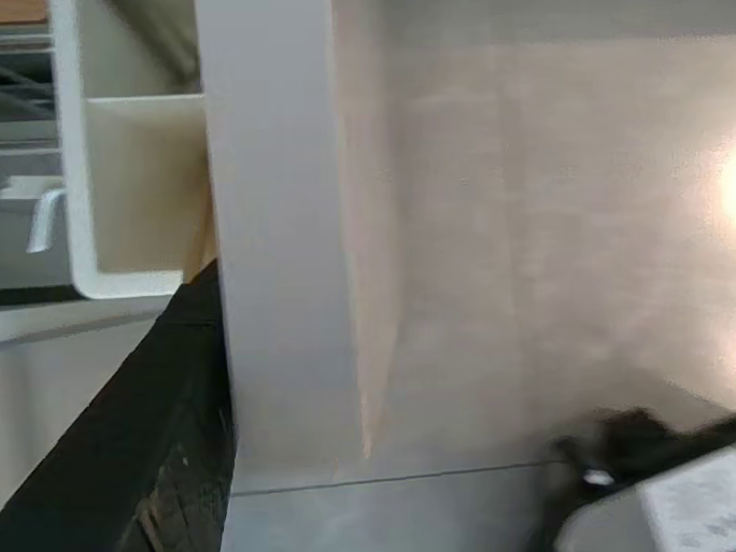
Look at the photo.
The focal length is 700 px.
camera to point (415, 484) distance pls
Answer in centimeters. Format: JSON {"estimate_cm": 83.9}
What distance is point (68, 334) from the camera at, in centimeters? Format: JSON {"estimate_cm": 52.8}
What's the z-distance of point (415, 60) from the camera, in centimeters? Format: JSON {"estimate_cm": 81.5}
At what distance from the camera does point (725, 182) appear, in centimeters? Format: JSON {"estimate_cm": 80.6}
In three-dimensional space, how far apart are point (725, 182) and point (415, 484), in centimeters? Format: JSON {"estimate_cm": 52.9}
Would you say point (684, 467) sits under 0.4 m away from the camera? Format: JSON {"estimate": false}
